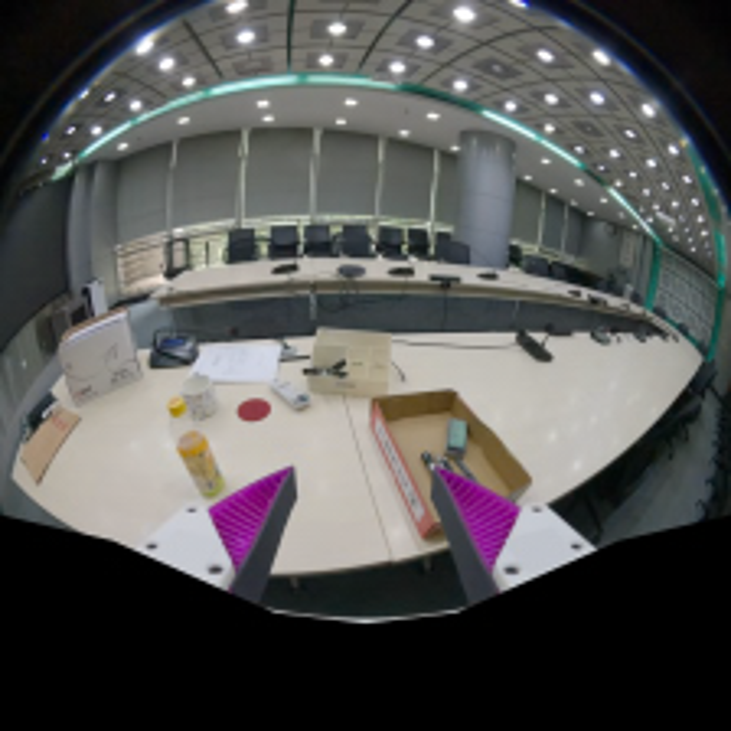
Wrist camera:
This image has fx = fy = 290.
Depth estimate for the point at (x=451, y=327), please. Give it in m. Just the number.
2.628

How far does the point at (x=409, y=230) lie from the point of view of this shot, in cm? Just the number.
535.9

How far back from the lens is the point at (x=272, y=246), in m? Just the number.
4.373

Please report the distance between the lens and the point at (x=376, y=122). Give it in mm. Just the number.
3576

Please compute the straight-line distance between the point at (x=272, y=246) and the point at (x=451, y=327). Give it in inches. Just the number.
134.0

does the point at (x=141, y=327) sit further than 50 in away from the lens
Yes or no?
yes

